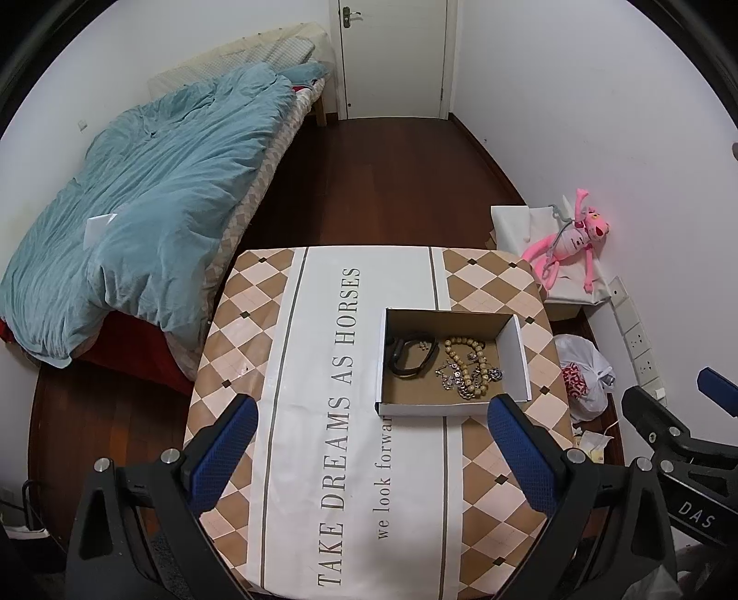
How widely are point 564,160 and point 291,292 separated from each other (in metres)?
1.093

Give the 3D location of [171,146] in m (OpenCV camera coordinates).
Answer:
(-0.693, -0.580, 0.665)

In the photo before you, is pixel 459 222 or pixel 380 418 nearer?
pixel 380 418

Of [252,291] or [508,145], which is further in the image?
[508,145]

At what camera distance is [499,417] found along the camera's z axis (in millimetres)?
98

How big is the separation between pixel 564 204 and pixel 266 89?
1354 millimetres

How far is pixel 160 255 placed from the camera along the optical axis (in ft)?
1.184

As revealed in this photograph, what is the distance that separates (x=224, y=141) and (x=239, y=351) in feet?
1.940

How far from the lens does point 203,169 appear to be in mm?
489

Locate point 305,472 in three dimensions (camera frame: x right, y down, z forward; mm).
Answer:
(-83, 196, 306)

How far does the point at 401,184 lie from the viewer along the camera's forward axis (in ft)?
4.492

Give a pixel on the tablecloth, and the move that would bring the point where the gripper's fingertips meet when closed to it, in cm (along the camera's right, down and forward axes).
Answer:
(318, 416), offset (-6.8, 9.7, 21.5)

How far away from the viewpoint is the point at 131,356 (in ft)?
1.631

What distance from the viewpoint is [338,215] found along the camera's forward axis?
123.6 cm

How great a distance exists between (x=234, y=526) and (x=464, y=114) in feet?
8.011

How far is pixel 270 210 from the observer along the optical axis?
1278 millimetres

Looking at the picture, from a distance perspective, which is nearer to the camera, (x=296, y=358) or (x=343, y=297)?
(x=296, y=358)

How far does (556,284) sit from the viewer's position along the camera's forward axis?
0.758m
